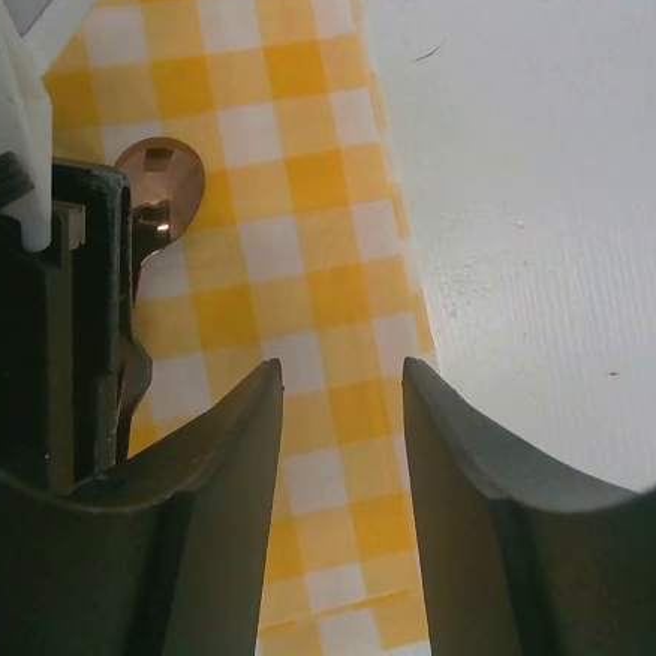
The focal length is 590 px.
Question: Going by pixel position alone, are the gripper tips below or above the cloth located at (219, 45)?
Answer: In the shot, the gripper tips are below the cloth located at (219, 45).

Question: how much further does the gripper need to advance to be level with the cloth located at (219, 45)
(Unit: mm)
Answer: That'd be 170mm.

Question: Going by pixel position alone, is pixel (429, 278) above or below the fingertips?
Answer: Pixel (429, 278) appears above the fingertips in the photo.

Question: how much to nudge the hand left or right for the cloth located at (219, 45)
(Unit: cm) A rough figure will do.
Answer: 5cm to the left, approximately.

